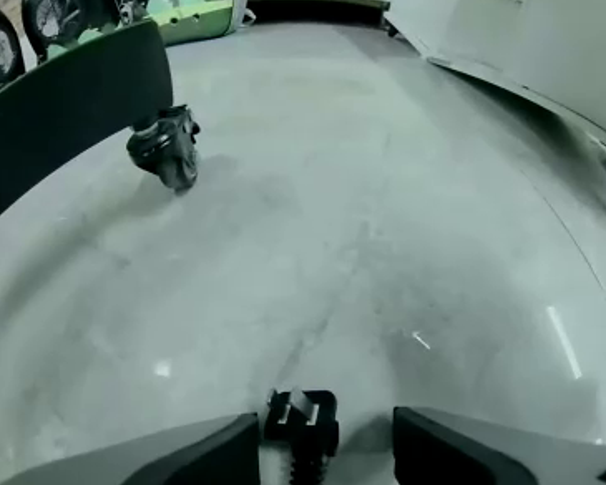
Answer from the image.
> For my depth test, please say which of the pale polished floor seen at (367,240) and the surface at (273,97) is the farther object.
the surface at (273,97)
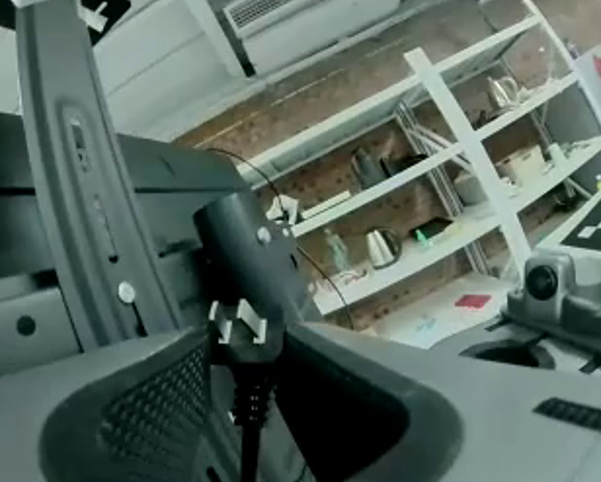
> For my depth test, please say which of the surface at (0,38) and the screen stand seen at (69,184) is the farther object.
the surface at (0,38)
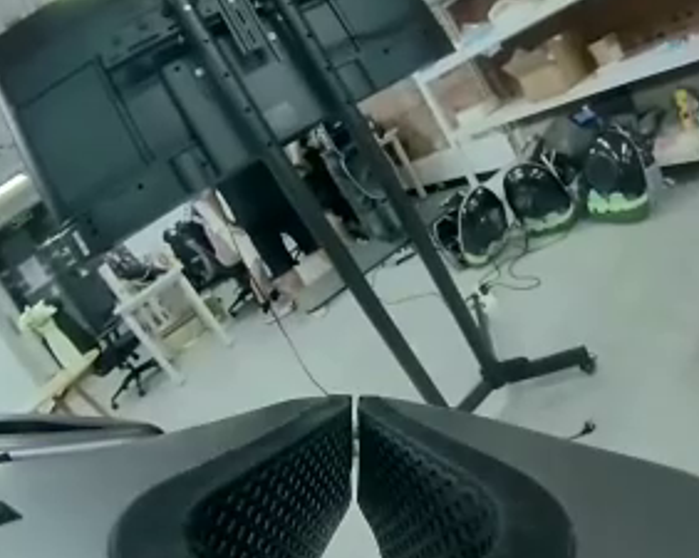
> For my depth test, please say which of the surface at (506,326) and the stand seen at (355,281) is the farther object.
the surface at (506,326)
